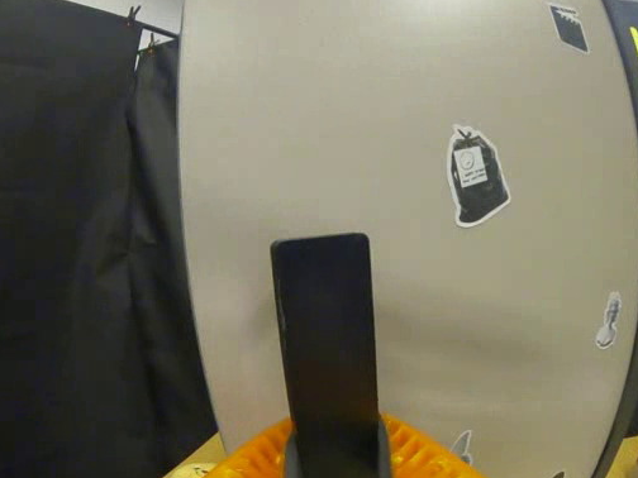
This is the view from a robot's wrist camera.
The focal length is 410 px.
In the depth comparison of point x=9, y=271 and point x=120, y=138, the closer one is point x=9, y=271.
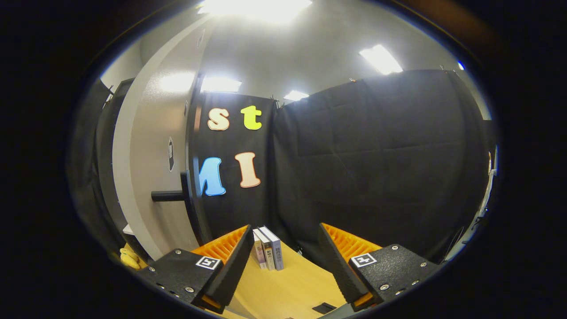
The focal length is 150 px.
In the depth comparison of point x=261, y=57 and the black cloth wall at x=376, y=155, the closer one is the black cloth wall at x=376, y=155.
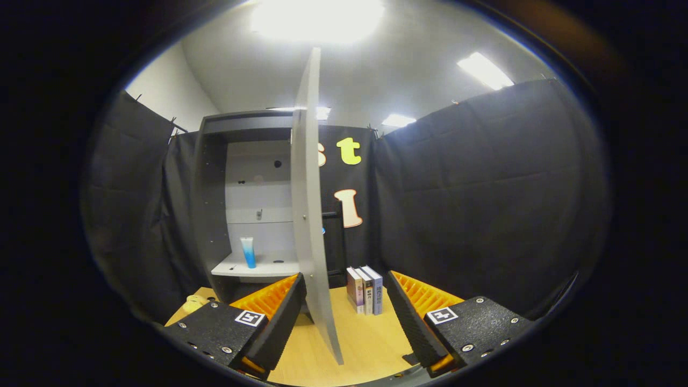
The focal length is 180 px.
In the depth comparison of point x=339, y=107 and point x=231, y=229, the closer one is point x=231, y=229.
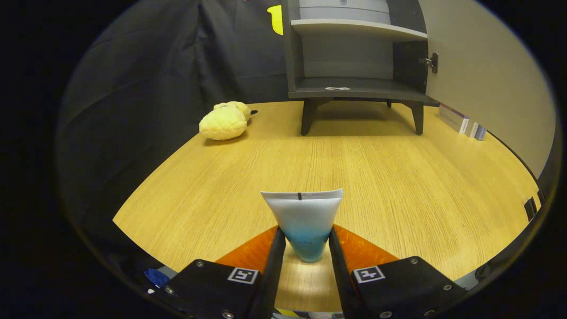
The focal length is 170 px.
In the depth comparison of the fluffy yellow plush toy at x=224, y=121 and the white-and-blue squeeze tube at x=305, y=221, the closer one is the white-and-blue squeeze tube.
